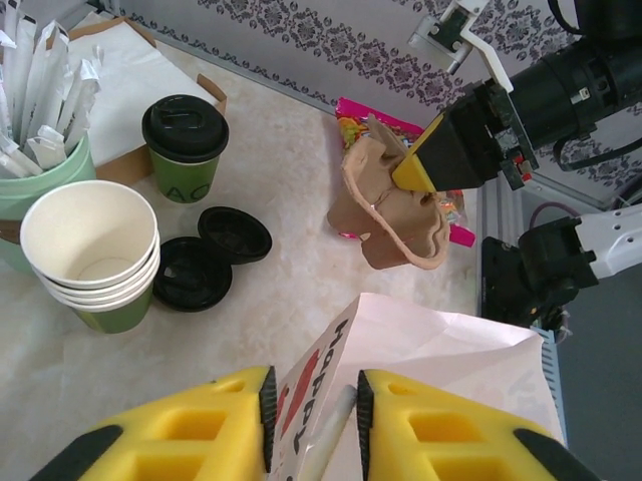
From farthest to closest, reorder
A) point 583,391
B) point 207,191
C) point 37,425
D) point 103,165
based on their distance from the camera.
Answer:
1. point 583,391
2. point 207,191
3. point 103,165
4. point 37,425

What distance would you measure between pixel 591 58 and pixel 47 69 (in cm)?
39.2

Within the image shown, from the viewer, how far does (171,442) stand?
60mm

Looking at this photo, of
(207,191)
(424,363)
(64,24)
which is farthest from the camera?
(64,24)

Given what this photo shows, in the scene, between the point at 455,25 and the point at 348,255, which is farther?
the point at 348,255

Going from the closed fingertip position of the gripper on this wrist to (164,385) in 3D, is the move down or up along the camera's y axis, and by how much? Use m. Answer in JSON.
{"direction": "down", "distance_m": 0.105}

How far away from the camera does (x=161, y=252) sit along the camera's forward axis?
0.430 metres

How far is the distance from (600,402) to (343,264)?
1.299ft

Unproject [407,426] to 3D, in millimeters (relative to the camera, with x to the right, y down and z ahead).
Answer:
(16, 31, 66)

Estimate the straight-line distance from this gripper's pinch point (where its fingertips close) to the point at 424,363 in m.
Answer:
0.114

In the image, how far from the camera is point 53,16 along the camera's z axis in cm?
60.6

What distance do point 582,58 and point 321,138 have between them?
0.419 m

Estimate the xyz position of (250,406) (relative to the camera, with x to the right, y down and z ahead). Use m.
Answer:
(-0.012, 0.030, 0.072)

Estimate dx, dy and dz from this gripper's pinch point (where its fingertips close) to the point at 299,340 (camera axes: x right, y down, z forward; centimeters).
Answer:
(-1.8, 7.6, 35.8)

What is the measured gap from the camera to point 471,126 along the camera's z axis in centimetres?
28.1

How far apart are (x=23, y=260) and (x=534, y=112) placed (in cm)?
45.2

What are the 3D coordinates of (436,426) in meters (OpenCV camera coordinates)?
(0.023, 0.034, 0.073)

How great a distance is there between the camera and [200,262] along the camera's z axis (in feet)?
1.474

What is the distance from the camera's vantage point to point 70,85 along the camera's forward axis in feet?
0.974

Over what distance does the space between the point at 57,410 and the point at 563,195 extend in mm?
844

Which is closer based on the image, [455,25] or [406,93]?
[455,25]

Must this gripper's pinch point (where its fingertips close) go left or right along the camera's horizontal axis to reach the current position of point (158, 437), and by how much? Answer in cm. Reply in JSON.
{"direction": "left", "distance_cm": 2.7}

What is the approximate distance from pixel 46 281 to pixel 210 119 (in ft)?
0.750

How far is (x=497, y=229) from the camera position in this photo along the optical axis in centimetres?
64.4

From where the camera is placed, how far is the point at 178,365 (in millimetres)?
400

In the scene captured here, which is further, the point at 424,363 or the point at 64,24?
the point at 64,24

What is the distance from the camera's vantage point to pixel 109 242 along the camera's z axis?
35.6 cm
